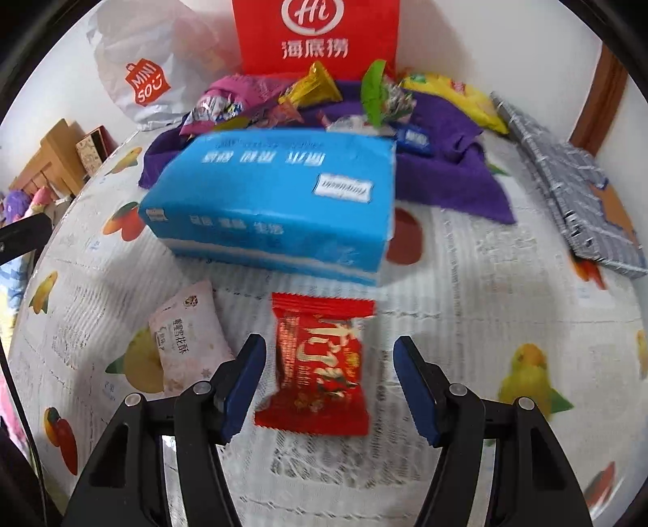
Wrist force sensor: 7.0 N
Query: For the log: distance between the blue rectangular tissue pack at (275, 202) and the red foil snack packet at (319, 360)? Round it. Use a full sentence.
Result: The distance separating the blue rectangular tissue pack at (275, 202) and the red foil snack packet at (319, 360) is roughly 7 centimetres.
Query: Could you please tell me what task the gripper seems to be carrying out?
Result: The open gripper appears to be reaching for one of the small wrapped packets on the table.
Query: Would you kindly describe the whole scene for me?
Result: A table with a fruit-patterned, newsprint-style cover holds a blue pack, a red wrapped packet and a pale pink packet. Behind them are a purple cloth with colourful wrapped items on it, a red bag, a whitish plastic bag and a folded checked cloth. Two black gripper fingers reach in from the bottom of the view.
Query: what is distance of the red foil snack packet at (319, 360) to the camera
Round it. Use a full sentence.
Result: The z-distance from the camera to the red foil snack packet at (319, 360) is 11 centimetres.
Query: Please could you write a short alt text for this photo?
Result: A black two-fingered gripper faces colourful packets and bags on a fruit-patterned table cover.
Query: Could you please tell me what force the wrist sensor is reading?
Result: 7.0 N
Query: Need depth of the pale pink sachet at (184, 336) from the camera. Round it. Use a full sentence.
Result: The range from the camera to the pale pink sachet at (184, 336) is 12 centimetres.
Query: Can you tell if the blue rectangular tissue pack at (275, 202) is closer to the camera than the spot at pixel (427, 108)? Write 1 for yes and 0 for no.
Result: 1
